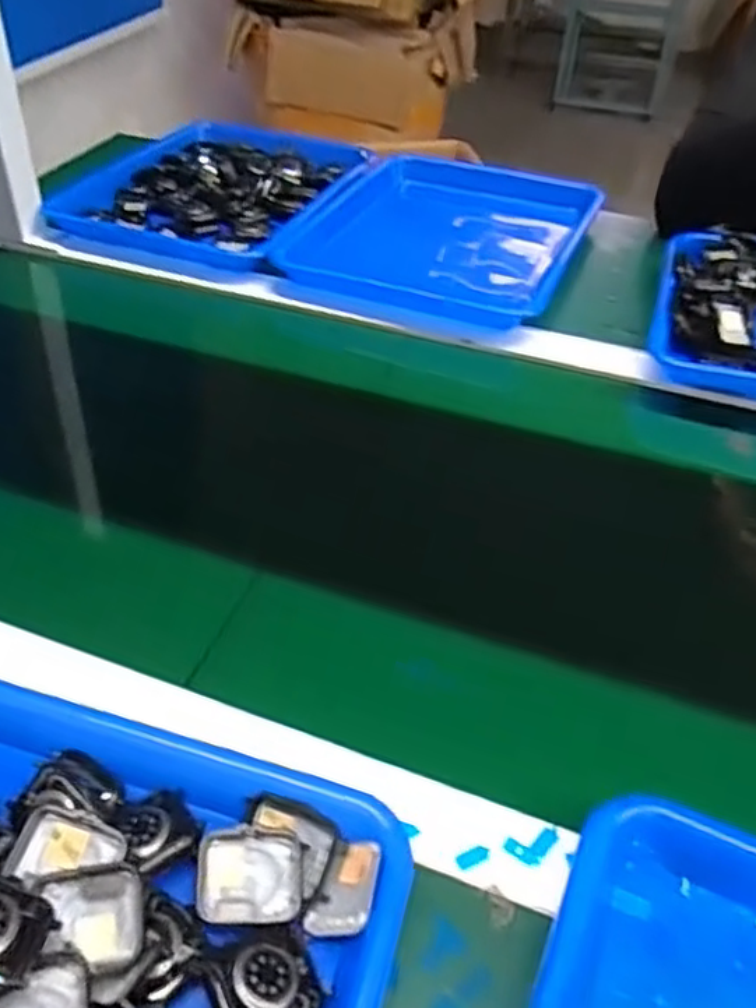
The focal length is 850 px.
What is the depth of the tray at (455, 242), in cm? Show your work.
Endpoints: (266, 253), (552, 297)
Physical size ≈ 29.0 cm
Size in pixels = √((552 − 266)² + (297 − 253)²) = 289 px
Depth = focal length × physical size / size in pixels = 850 × 29.0 / 289 = 85.3 cm
